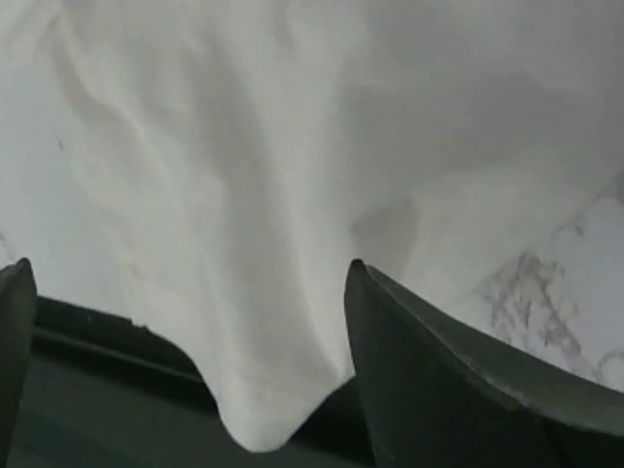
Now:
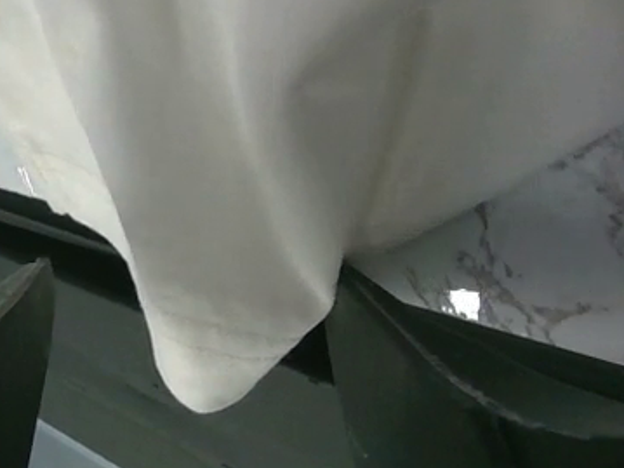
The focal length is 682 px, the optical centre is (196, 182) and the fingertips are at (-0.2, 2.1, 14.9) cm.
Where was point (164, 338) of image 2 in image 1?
[234, 391]
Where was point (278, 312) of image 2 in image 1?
[311, 378]
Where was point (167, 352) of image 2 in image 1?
[234, 401]
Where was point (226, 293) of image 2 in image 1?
[279, 361]
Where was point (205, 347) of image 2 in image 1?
[262, 398]
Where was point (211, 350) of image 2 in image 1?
[266, 401]
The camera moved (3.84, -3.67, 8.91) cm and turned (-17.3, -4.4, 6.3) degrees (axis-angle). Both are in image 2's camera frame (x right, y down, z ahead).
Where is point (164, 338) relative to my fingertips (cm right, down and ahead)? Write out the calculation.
Match in image 1: (234, 391)
Lens distortion: small
Corrected for the turn = (234, 391) rotated by (17.3, 4.4, -6.3) degrees = (295, 172)
Parallax in y = 172 − 338 = -166 px
Pixels from centre = 172 − 182 = -10 px
Depth = (focal length × move down − pixels from centre × move ahead) / parallax = (682 × (-3.67) − (-10) × 8.91) / (-166) = (-2502.94 − (-89.1)) / (-166) = -2413.84 / (-166) = 14.5 cm
Right of the camera = (x − centre x) × depth / focal length = (164 − 196) × 14.5 / 682 = -0.7 cm
Down from the camera = (y − centre y) × depth / focal length = (338 − 182) × 14.5 / 682 = 3.3 cm
From the fingertips = (right, down, depth) − fingertips = (-0.7, 3.3, 14.5) − (-0.2, 2.1, 14.9) = (-0.5, 1.2, -0.4) cm
Between the fingers? yes
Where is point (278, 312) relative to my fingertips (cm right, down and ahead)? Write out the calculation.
Match in image 1: (311, 378)
Lens distortion: small
Corrected for the turn = (311, 378) rotated by (17.3, 4.4, -6.3) degrees = (370, 152)
Parallax in y = 152 − 312 = -160 px
Pixels from centre = 152 − 182 = -30 px
Depth = (focal length × move down − pixels from centre × move ahead) / parallax = (682 × (-3.67) − (-30) × 8.91) / (-160) = (-2502.94 − (-267.3)) / (-160) = -2235.64 / (-160) = 14.0 cm
Right of the camera = (x − centre x) × depth / focal length = (278 − 196) × 14.0 / 682 = 1.7 cm
Down from the camera = (y − centre y) × depth / focal length = (312 − 182) × 14.0 / 682 = 2.7 cm
From the fingertips = (right, down, depth) − fingertips = (1.7, 2.7, 14.0) − (-0.2, 2.1, 14.9) = (1.9, 0.6, -0.9) cm
Between the fingers? yes
